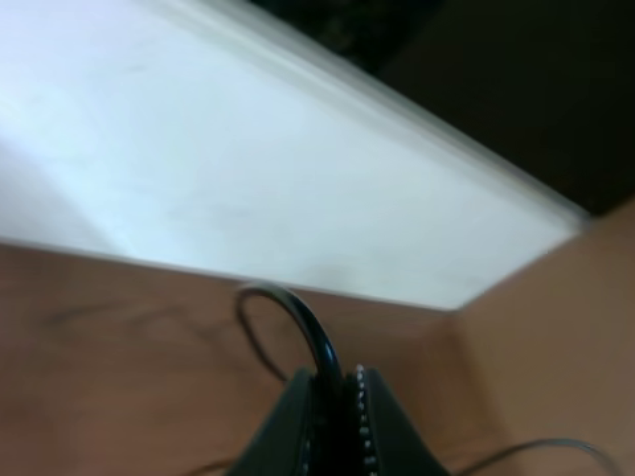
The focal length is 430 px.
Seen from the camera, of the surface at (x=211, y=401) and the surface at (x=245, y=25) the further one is the surface at (x=211, y=401).
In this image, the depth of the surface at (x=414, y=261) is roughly 83.6cm.
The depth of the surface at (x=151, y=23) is 37.8cm.
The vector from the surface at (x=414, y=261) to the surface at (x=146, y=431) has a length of 54.2cm.
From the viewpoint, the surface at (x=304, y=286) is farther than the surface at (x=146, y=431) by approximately 30.7cm.
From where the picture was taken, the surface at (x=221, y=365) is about 61.1cm away.
